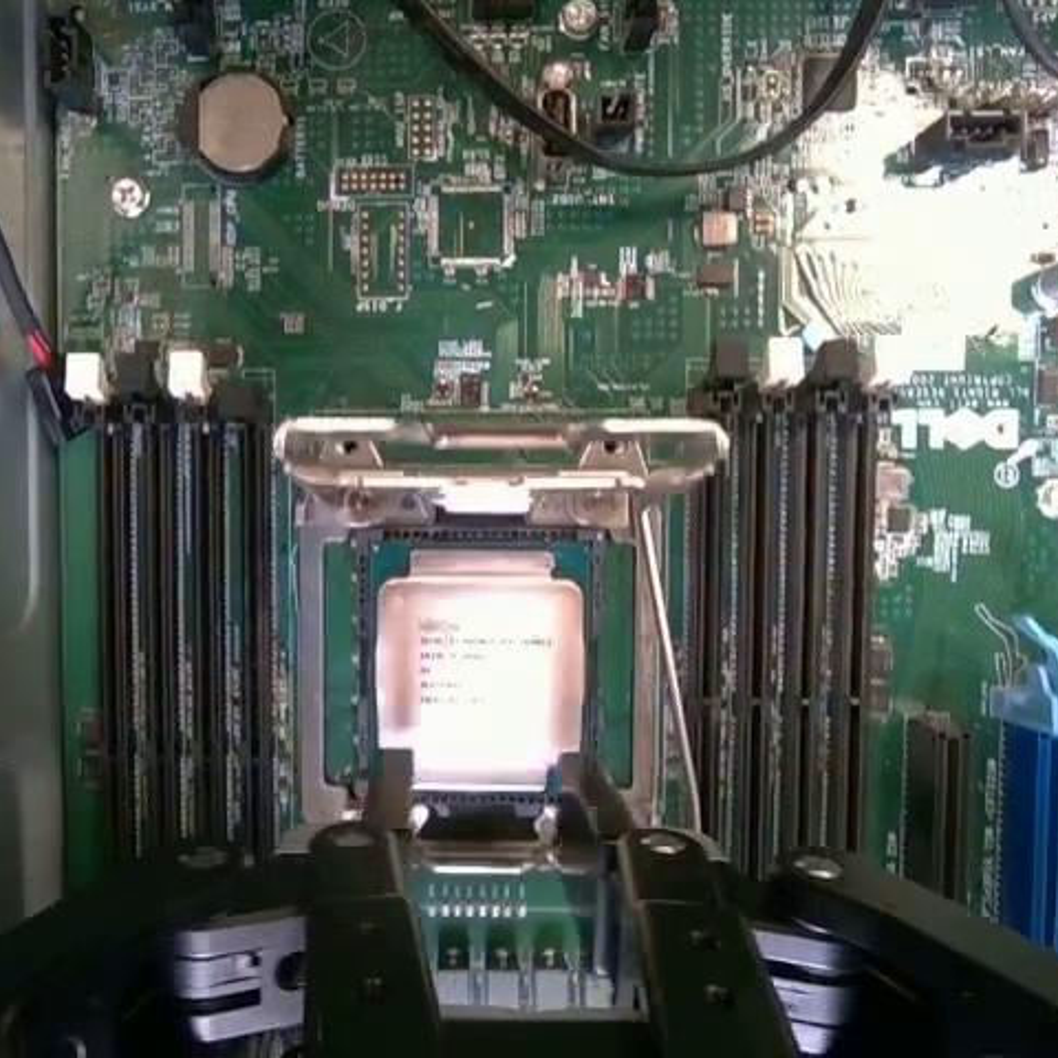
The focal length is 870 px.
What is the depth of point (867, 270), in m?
0.18
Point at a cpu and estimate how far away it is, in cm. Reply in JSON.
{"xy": [483, 675], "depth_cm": 17.9}
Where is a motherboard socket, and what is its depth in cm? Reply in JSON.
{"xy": [314, 660], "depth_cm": 18.6}
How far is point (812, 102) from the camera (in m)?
0.17
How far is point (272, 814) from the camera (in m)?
0.19
